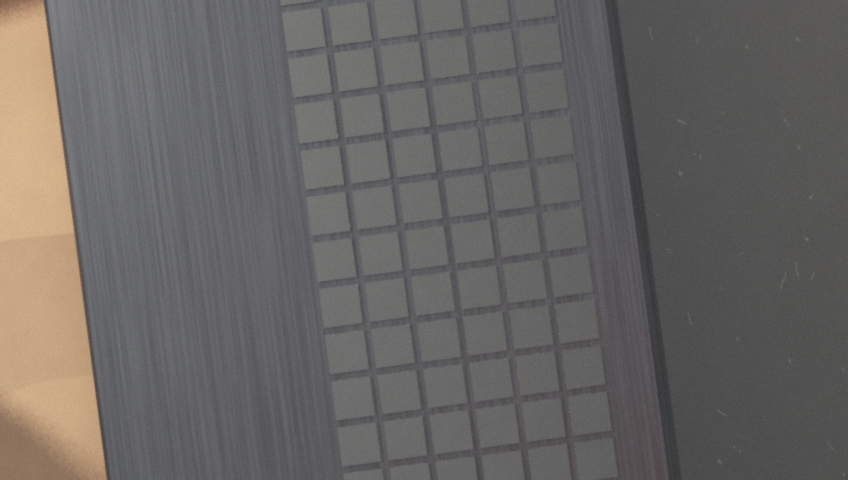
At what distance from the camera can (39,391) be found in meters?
0.579

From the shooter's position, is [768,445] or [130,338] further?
[130,338]

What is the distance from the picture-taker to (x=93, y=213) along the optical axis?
568 mm

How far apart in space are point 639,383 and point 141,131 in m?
0.228

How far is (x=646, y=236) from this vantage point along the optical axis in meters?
0.561

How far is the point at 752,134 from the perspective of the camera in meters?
0.493

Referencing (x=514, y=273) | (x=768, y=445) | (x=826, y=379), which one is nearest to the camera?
(x=826, y=379)

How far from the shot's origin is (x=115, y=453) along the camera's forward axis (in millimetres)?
567

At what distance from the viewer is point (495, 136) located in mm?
567

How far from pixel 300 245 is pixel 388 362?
0.060 meters

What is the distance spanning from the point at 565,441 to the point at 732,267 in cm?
10.6

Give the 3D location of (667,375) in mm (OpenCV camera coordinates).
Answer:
(98, 55, 559)

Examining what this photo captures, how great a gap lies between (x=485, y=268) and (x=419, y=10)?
10.9 centimetres

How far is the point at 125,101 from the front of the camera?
1.863 feet

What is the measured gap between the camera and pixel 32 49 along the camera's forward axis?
0.580 meters

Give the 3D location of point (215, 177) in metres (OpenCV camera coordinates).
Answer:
(-0.085, -0.026, 0.568)

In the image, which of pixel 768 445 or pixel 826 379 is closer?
pixel 826 379

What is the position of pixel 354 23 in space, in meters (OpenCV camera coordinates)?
(-0.028, -0.089, 0.567)

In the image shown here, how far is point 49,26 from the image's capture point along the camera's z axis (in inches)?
22.39

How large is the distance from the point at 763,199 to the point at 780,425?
0.268 feet

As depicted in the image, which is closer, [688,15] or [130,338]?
[688,15]

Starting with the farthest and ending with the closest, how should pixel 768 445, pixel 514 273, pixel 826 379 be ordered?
1. pixel 514 273
2. pixel 768 445
3. pixel 826 379

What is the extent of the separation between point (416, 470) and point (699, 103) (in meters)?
0.186
